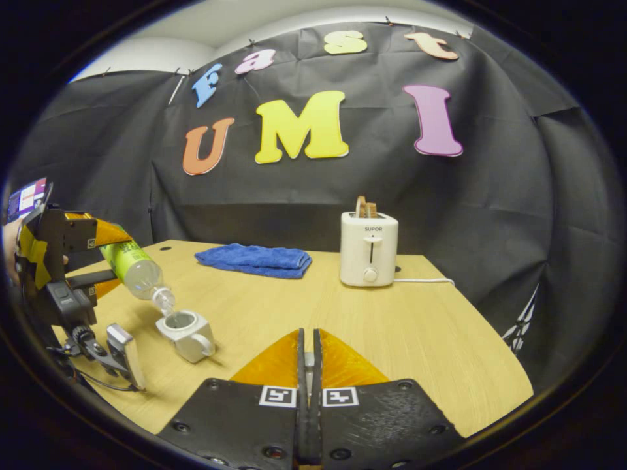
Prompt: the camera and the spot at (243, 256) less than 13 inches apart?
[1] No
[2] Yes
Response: 1

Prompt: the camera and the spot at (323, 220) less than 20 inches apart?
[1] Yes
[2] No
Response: 2

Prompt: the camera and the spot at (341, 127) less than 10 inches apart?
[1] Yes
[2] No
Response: 2

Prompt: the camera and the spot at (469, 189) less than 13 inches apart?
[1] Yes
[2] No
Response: 2

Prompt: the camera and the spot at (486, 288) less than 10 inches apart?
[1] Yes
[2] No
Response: 2

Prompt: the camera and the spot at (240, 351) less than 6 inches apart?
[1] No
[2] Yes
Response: 1

